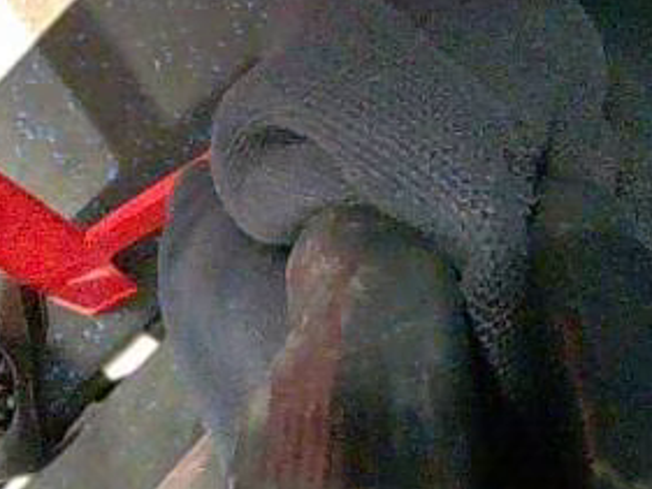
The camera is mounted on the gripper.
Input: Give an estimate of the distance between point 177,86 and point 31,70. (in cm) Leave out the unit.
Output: 11.4
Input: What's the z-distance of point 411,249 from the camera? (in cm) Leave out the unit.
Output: 7.5
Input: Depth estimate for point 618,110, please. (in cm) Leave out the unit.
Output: 12.2
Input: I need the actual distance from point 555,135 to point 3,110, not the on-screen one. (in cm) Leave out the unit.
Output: 67.2
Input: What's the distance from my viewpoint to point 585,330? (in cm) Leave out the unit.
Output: 6.4
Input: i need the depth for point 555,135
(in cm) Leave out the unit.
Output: 9.2
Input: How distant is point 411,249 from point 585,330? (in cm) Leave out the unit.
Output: 1.6
